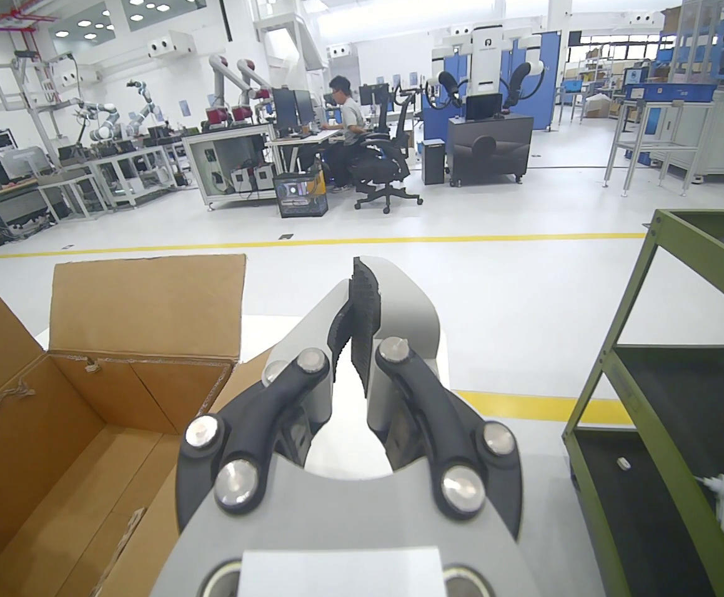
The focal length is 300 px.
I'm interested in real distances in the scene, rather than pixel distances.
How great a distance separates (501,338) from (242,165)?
336.4 centimetres

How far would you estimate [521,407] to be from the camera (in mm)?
1099

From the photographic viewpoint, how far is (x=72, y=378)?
39.4 centimetres

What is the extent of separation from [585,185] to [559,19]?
394.8 cm

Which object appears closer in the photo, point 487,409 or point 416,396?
point 416,396

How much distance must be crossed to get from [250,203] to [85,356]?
3655 mm

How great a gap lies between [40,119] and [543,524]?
7209 mm

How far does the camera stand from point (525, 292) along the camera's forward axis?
64.86 inches

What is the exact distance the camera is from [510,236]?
219.8 cm

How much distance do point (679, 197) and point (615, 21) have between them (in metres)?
4.837

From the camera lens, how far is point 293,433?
7.7 centimetres

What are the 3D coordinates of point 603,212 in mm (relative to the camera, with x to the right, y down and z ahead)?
(1997, -705, 2362)

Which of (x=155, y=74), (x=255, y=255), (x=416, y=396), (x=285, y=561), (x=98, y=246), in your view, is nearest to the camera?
(x=285, y=561)

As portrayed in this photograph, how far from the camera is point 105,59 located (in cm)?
471.9

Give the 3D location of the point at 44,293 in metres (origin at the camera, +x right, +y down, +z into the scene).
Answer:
(-2.572, -0.028, 2.262)

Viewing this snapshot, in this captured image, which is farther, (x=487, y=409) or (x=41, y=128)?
(x=41, y=128)

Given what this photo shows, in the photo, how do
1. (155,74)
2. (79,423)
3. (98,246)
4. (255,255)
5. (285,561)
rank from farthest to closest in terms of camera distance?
(155,74) > (98,246) > (255,255) > (79,423) > (285,561)

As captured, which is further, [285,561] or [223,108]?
[223,108]

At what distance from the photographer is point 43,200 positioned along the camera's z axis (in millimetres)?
3979

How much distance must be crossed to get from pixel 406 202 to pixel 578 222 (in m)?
1.530

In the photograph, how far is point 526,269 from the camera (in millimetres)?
1836

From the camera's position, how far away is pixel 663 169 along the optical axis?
269.9 cm

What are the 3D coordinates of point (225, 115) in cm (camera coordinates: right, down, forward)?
(-163.6, -217.5, 337.9)
